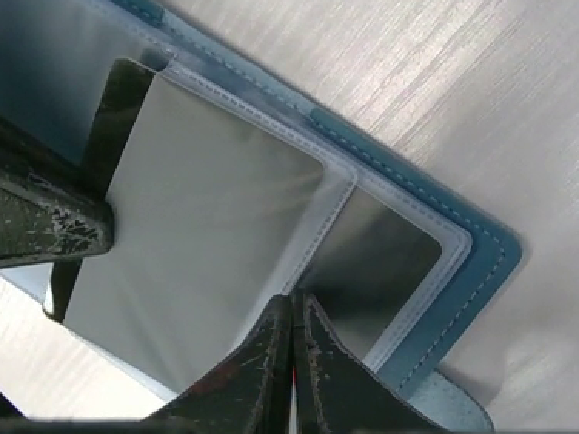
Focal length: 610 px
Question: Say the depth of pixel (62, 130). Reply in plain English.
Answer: Measured from the camera, pixel (62, 130) is 6.4 in away.

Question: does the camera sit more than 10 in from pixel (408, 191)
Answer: no

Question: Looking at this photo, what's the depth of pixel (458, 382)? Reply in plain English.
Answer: Pixel (458, 382) has a depth from the camera of 5.8 in.

